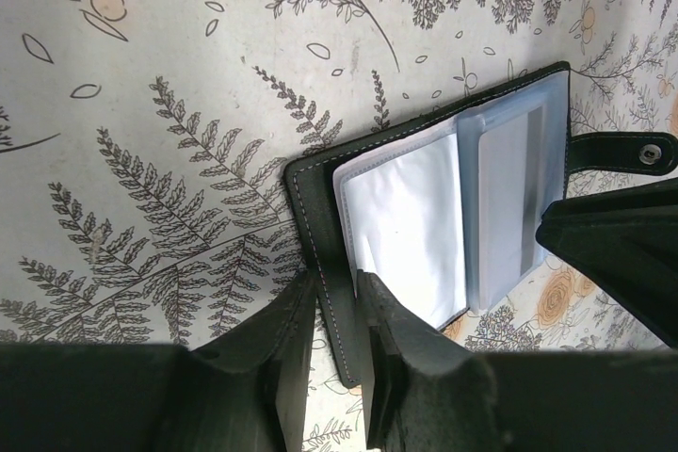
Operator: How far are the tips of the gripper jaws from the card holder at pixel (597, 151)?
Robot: 15.6 centimetres
